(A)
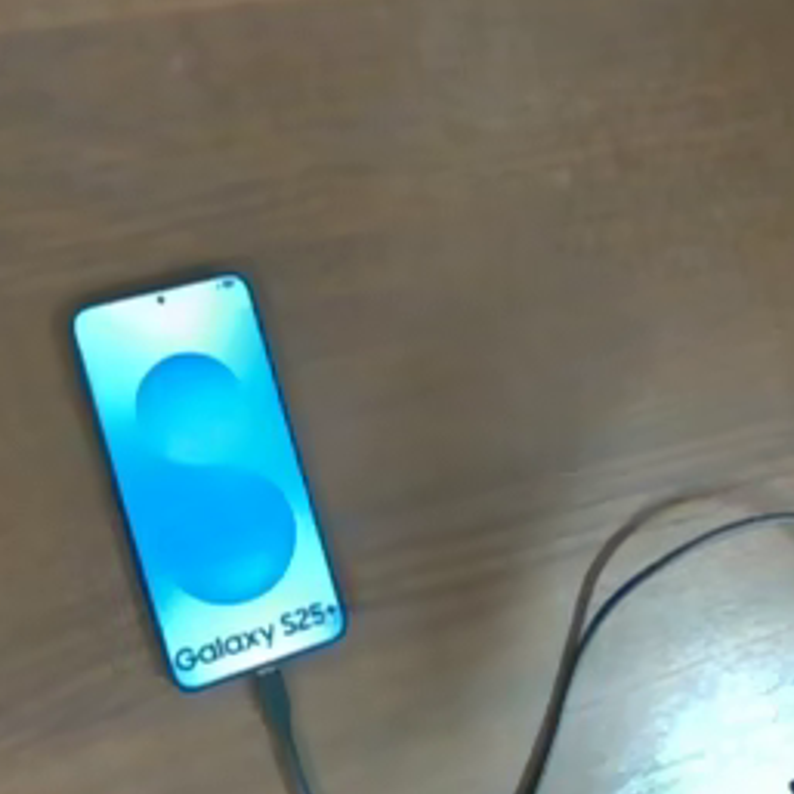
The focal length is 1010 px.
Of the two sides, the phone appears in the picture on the left.
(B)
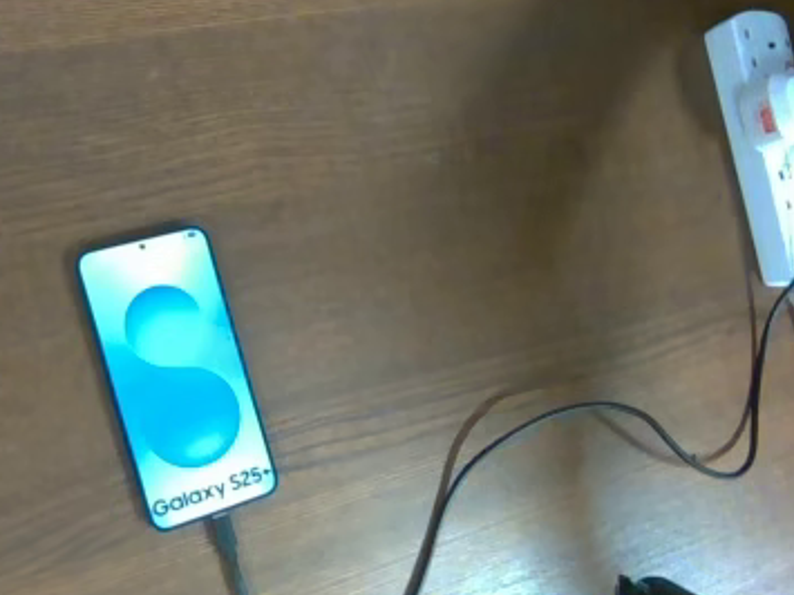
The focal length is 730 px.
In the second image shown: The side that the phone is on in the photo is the left.
